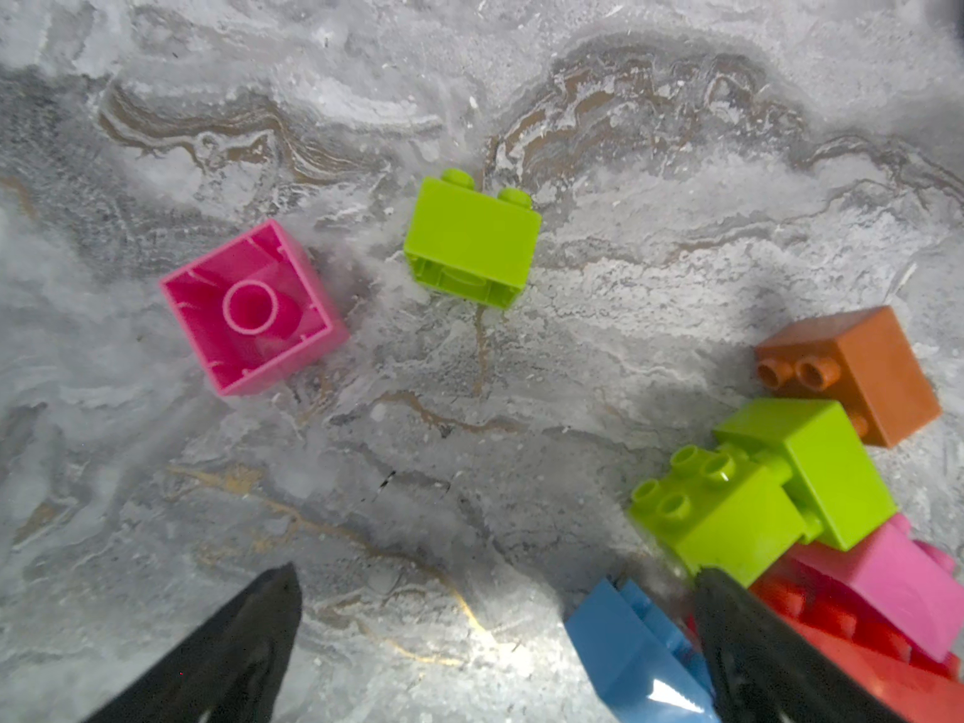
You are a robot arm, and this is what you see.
1. If the image is turned a quarter turn clockwise, does the pink brick located at (250,304) end up higher or lower than the lime brick located at (473,233)?
higher
2. Which side of centre would the pink brick located at (250,304) appear on in a copy of this photo wrongly mirrored left-to-right twice, right or left?
left
3. Which direction should the orange brick located at (841,357) be nudged, left or right, to bring it sideways toward the lime brick located at (473,233) in the picture?
left
